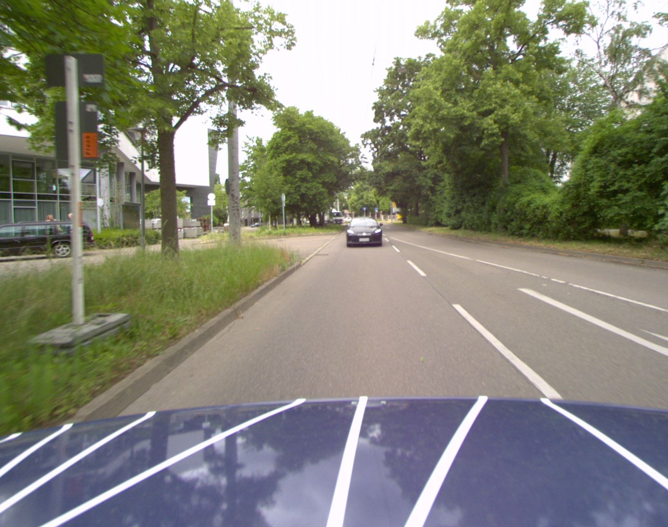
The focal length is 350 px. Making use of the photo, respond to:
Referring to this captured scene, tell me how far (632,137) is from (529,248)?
18.3ft

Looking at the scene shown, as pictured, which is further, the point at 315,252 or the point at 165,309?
the point at 315,252

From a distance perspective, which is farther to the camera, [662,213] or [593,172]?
[593,172]

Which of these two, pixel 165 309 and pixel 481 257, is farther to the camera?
pixel 481 257

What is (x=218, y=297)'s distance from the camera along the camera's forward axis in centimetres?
570

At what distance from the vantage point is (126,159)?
28773 millimetres

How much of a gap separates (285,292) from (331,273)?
250cm

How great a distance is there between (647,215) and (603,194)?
4.98 feet

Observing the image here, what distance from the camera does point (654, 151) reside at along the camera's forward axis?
30.3ft

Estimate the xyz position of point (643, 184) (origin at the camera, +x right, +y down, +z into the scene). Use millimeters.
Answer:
(9293, -2330, 9610)

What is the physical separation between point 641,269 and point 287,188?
25.5 meters

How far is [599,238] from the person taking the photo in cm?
1291

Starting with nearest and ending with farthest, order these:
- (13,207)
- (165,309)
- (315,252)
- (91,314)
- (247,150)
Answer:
(91,314), (165,309), (315,252), (13,207), (247,150)

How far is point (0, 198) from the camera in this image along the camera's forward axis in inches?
998

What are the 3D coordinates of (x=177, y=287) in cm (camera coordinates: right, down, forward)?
(-247, 36, 603)

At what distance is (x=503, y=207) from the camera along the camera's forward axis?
1730 centimetres

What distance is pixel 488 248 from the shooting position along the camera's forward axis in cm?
1631

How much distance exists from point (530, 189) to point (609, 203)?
185 inches

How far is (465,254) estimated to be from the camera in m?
14.2

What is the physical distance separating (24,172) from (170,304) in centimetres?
3753

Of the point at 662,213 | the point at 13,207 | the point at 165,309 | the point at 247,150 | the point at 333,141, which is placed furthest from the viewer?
the point at 247,150

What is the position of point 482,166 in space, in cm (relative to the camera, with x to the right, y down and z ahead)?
(902, -580, 2004)

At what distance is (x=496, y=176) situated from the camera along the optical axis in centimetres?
1889
